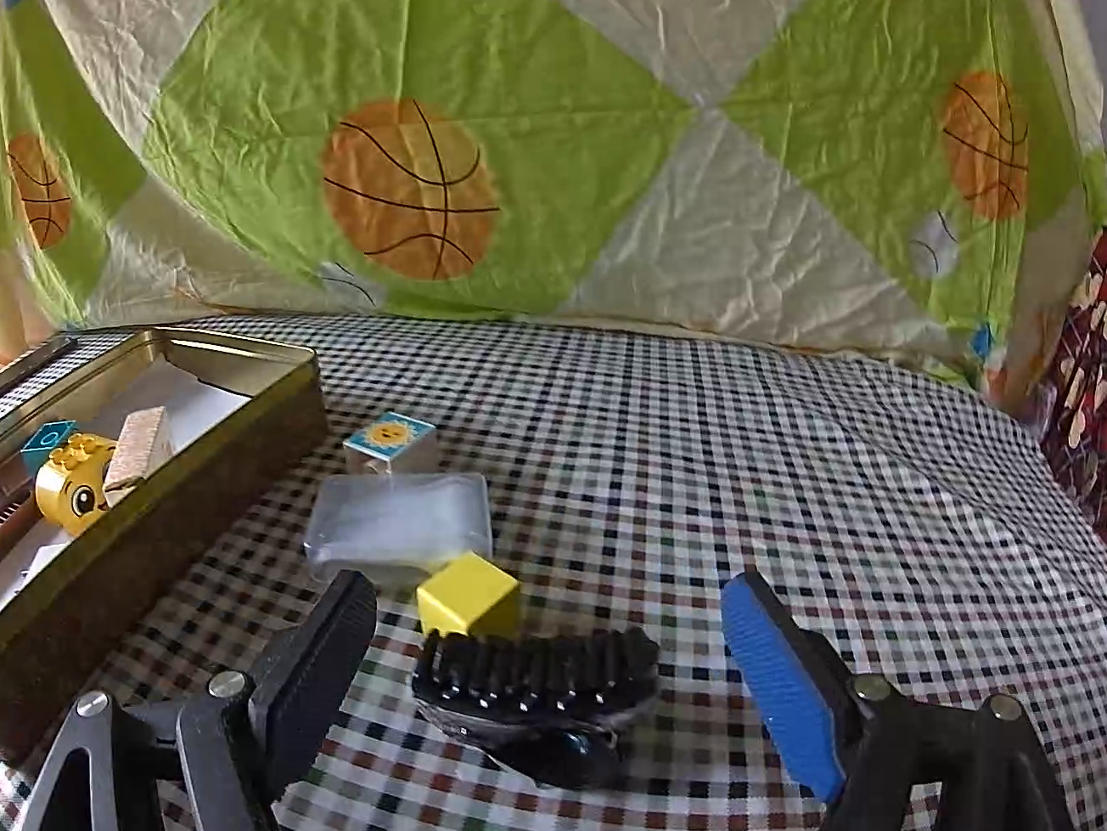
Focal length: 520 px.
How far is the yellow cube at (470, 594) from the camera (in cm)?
18.5
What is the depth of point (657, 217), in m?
0.392
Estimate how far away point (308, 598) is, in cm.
19.7
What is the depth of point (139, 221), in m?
0.401
